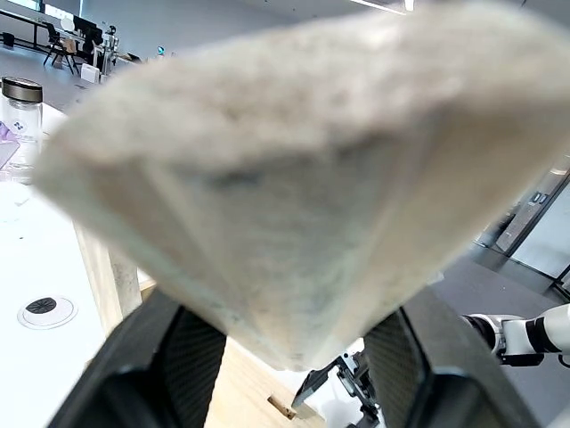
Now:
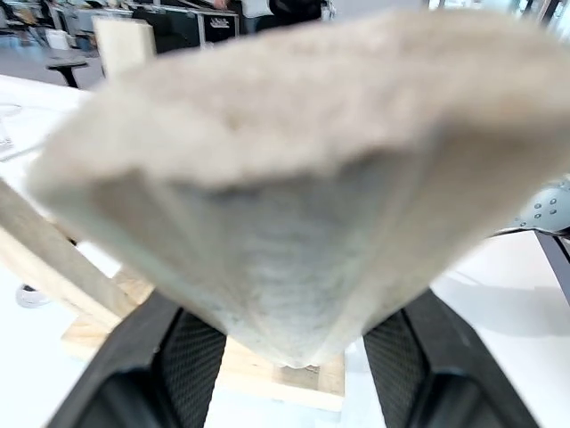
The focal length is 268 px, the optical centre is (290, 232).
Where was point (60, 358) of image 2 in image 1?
[48, 375]
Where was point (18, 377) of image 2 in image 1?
[9, 383]
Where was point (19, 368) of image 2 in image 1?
[11, 375]
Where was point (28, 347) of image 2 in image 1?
[22, 359]
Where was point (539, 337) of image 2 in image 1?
out of view
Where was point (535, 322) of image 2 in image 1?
out of view
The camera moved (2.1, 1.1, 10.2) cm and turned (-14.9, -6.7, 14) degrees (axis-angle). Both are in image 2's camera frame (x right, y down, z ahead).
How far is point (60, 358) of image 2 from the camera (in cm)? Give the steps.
Same point in image 1: (48, 375)
Lens distortion: small
With the camera's turn undone = (48, 375) rotated by (14.9, 6.7, -14) degrees = (147, 327)
Parallax in x = 147 − 60 = 87 px
Pixels from centre = 147 − 290 = -143 px
Depth = (focal length × move right − pixels from centre × move ahead) ÷ parallax = (268 × 2.1 − (-143) × 10.2) ÷ 87 = (562.8 − (-1458.6)) ÷ 87 = 2021.4 ÷ 87 = 23.2 cm
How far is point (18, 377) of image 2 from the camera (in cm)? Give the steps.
Same point in image 1: (9, 383)
Lens distortion: too large to triangulate
Depth by eye ≈ 22.1 cm
